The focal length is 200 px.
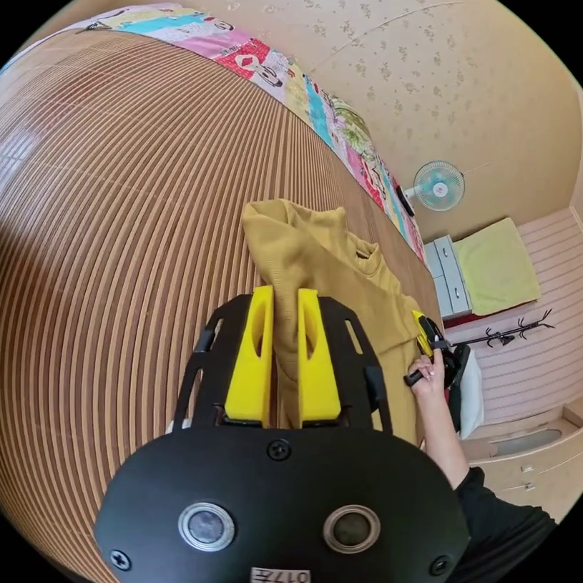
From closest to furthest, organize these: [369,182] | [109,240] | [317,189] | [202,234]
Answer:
[109,240], [202,234], [317,189], [369,182]

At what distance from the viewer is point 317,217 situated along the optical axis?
0.857 feet

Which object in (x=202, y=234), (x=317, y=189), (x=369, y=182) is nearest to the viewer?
(x=202, y=234)

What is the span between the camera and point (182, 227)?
14.9cm

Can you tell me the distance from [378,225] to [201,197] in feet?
1.805

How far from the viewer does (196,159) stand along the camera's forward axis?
170mm

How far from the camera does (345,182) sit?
0.468 metres

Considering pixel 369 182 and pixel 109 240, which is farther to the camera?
pixel 369 182

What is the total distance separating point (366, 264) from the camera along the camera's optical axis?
0.360 metres

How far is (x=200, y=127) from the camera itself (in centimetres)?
18.0

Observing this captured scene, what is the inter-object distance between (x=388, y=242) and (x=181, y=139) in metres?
0.610

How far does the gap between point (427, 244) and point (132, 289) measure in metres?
2.421

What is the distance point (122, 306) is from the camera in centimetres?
10.6

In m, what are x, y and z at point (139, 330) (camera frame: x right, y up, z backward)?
(-0.101, -0.025, -0.111)

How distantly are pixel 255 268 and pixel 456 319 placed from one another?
232.1 centimetres

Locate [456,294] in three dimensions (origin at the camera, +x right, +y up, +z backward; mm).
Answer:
(1594, -25, -1571)

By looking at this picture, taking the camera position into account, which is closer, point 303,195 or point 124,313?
point 124,313

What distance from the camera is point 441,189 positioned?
0.990 meters

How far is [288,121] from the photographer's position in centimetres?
34.4

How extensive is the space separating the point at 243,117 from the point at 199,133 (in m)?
0.109

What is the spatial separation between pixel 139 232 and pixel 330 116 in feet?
3.004

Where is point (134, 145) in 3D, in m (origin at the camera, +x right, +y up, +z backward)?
(-0.144, 0.135, -0.121)
